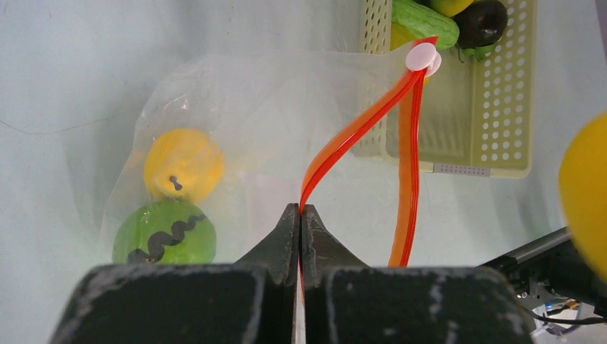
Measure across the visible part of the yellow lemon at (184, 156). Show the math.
Actual size ≈ 6.5 cm
Endpoints: (180, 197), (188, 129)
Size in pixels = √((188 - 180)² + (197 - 129)²) = 68 px
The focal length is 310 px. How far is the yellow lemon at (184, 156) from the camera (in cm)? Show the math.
Depth = focal length · actual size / size in pixels = 310 · 6.5 / 68 = 29.6 cm
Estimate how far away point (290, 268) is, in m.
0.08
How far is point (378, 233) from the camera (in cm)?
40.2
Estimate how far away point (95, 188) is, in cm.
30.5
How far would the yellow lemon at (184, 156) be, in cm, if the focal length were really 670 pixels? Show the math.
Depth = focal length · actual size / size in pixels = 670 · 6.5 / 68 = 64.0 cm
